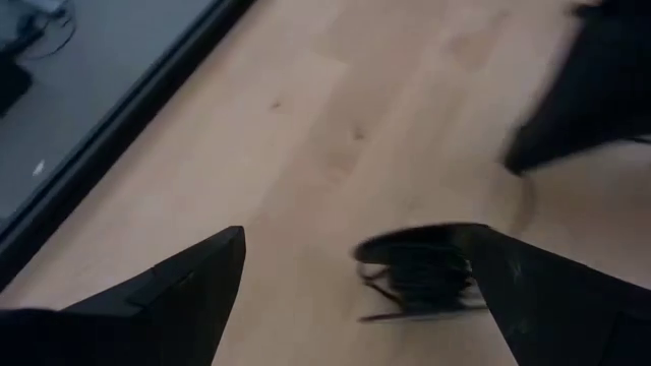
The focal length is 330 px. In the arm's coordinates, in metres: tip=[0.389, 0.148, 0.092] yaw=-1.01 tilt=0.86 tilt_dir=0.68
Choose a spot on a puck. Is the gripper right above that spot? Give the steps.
Puck: at (419, 266)
Where the gripper would land: (368, 296)
Error right in the image ≈ 0.030 m
Error up in the image ≈ 0.012 m
Image right, in the arm's axes = (cos(yaw), sin(yaw)) = (cos(-1.01), sin(-1.01)) = (0.532, -0.847)
Image up, in the arm's axes = (-sin(yaw), cos(yaw)) = (0.847, 0.532)
Move = error right * image right + error up * image up = 0.030 * (0.532, -0.847) + 0.012 * (0.847, 0.532) = (0.026, -0.019) m
Target = tip + move = (0.389, 0.148) + (0.026, -0.019) = (0.415, 0.129) m
Length of the move = sqrt(0.026^2 + (-0.019)^2) = 0.032 m
Lined up (within 0.02 m)? 0.032 >= 0.02, so no
